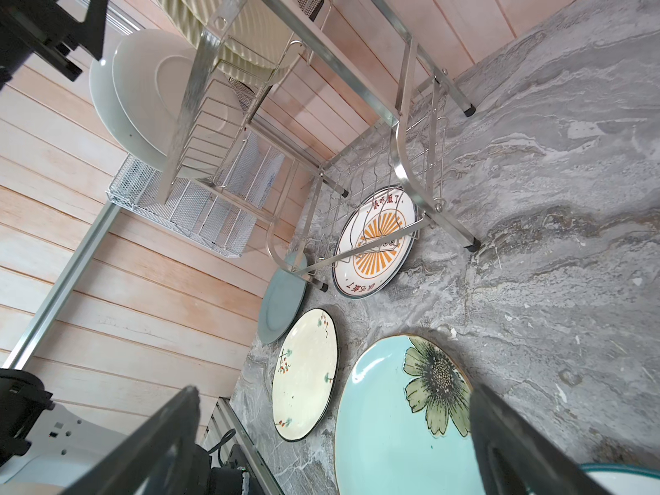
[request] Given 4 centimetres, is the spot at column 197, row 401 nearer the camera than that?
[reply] no
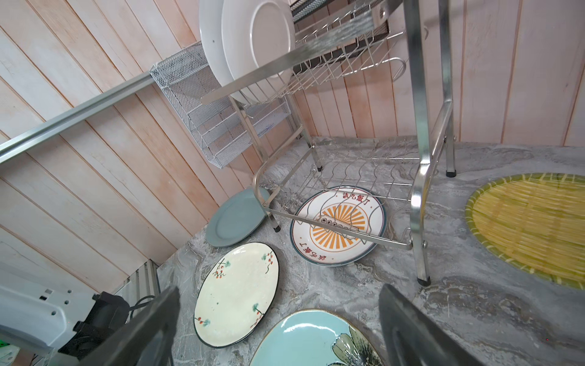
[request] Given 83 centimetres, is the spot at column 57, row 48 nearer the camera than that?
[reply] yes
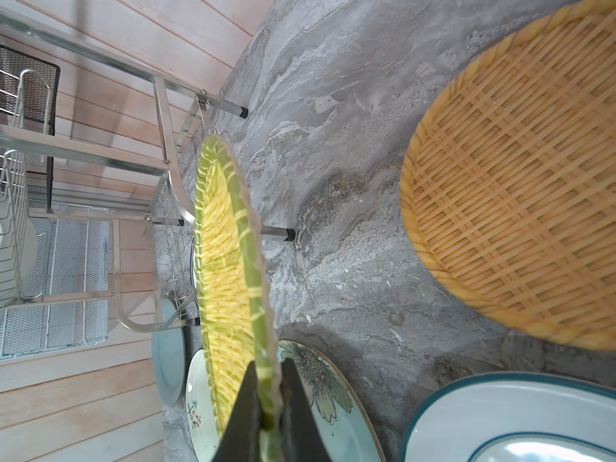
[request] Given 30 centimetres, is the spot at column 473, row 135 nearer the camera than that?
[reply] yes
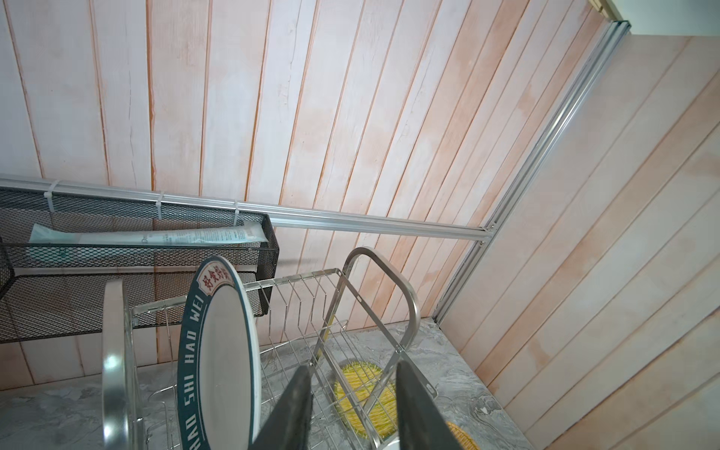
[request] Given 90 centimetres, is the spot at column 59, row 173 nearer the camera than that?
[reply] yes
